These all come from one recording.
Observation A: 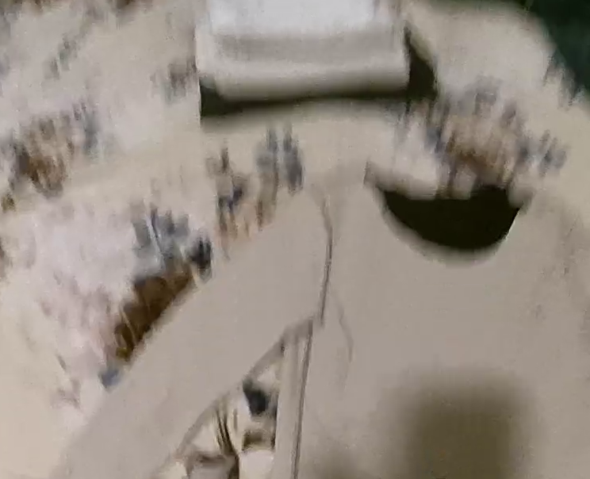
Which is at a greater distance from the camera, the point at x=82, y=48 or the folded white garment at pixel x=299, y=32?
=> The point at x=82, y=48 is the farther one.
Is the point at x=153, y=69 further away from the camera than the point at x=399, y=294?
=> Yes
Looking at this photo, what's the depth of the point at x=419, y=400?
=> Close to 15.7 inches.
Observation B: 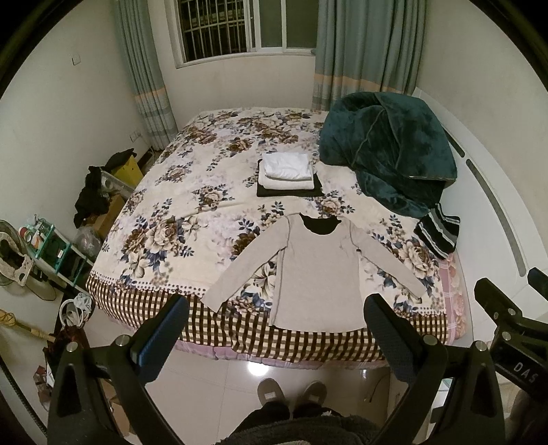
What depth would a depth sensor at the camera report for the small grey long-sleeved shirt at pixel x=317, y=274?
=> Looks like 29.4 inches.
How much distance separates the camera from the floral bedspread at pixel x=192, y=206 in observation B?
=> Maybe 37.7 inches.
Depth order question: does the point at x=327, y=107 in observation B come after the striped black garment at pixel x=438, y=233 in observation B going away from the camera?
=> Yes
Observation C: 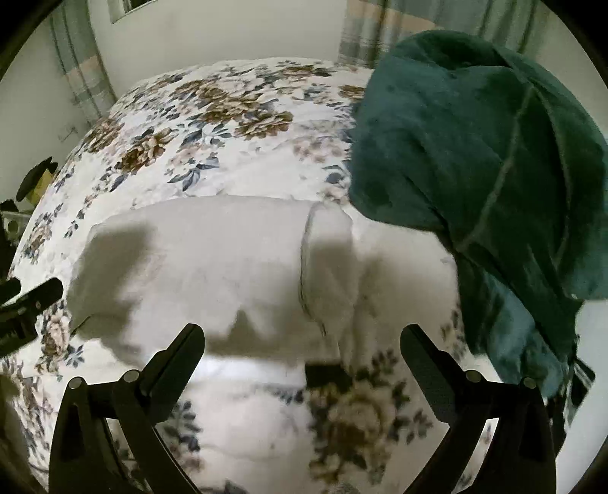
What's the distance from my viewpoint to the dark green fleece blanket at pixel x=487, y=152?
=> It's about 6.9 inches away.
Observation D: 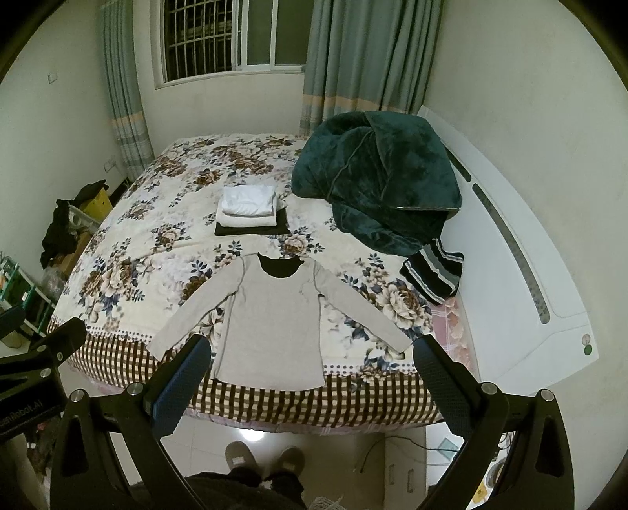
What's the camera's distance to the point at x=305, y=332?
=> 27.1 inches, roughly.
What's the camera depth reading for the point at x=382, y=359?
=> Maybe 25.7 inches.
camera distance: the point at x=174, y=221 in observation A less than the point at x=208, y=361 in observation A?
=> No
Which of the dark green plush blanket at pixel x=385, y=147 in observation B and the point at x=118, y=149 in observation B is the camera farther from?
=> The point at x=118, y=149 in observation B is farther.
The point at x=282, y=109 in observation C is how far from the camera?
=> The depth is 15.8 inches.
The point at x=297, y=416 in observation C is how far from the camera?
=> About 7.9 inches.
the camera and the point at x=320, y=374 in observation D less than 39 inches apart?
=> Yes
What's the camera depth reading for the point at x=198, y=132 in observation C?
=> I'd estimate 14.8 inches.
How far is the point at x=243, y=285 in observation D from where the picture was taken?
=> About 30.0 inches.
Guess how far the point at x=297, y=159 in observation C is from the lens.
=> The point at x=297, y=159 in observation C sits about 13.2 inches away.
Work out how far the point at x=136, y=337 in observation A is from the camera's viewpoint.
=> Looks like 17.8 inches.
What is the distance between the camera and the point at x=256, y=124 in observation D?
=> It's about 64.3 inches away.
